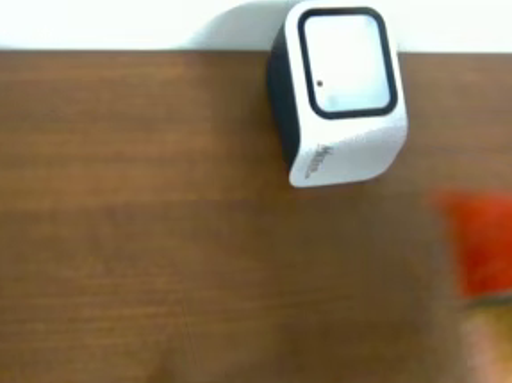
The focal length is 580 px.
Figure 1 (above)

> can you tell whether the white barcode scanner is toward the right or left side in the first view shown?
right
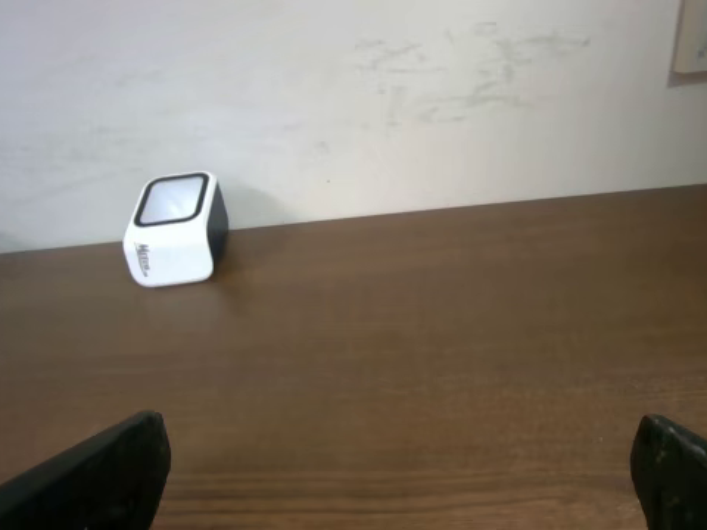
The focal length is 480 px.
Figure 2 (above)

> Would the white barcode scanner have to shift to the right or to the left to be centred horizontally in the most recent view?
right
